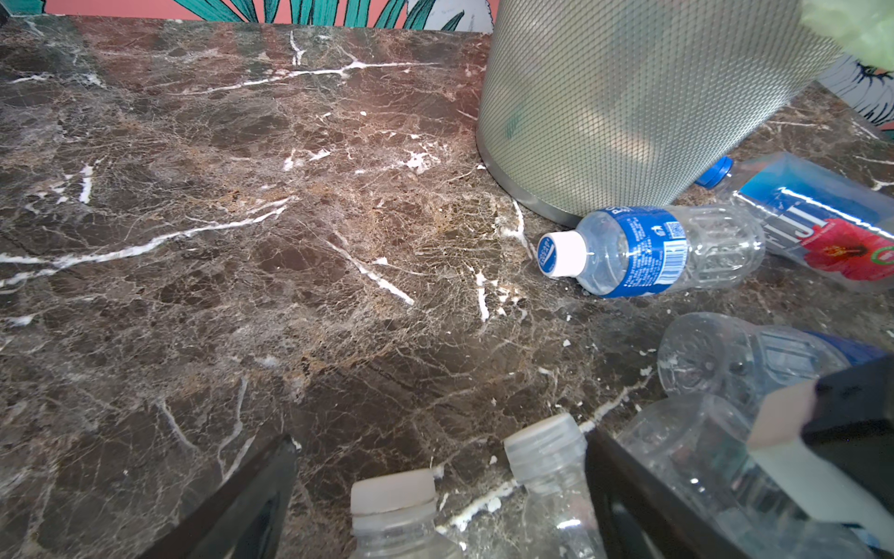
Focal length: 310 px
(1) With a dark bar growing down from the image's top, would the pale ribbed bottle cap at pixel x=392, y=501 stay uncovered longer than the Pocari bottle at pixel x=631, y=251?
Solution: yes
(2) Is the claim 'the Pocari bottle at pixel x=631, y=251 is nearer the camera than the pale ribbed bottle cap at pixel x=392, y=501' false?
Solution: yes
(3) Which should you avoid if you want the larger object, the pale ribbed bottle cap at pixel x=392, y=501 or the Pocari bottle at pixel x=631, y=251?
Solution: the pale ribbed bottle cap
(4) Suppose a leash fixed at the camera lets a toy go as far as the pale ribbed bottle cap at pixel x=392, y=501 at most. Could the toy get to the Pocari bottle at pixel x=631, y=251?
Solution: no
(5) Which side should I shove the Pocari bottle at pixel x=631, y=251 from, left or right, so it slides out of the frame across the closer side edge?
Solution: left
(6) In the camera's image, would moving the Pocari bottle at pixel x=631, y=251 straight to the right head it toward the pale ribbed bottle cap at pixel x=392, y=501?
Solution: no
